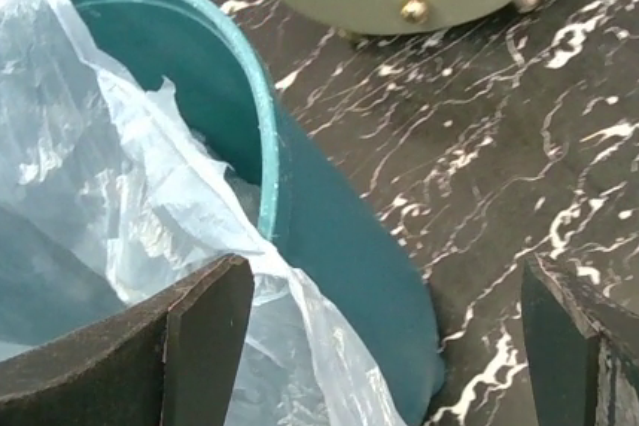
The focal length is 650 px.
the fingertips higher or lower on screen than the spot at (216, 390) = higher
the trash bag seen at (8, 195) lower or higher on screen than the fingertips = higher
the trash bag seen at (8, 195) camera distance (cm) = 29
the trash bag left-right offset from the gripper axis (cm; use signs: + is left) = +17
